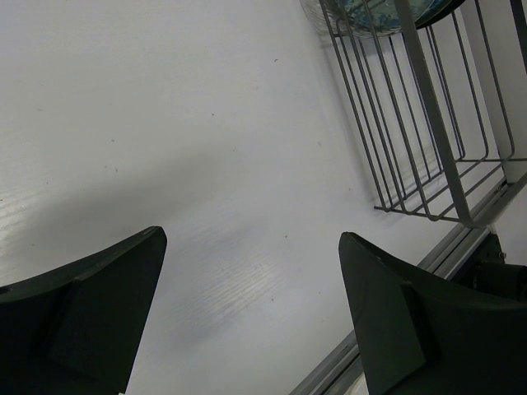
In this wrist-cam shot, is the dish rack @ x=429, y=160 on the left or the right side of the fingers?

Hmm, right.

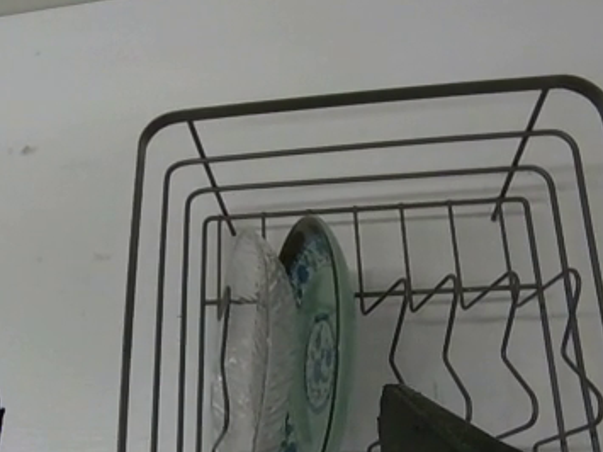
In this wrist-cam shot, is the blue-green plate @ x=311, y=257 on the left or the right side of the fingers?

Hmm, right.

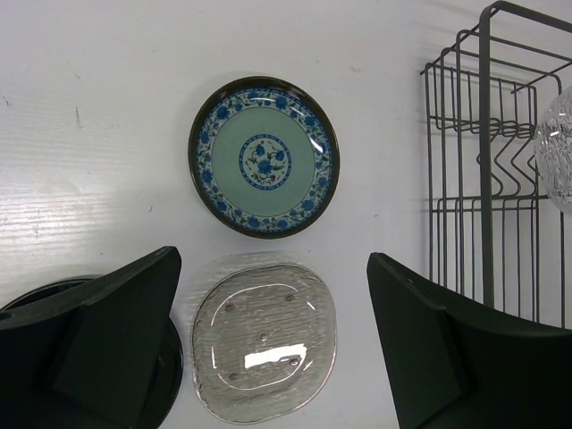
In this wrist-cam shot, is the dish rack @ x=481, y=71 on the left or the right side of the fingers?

Hmm, right.

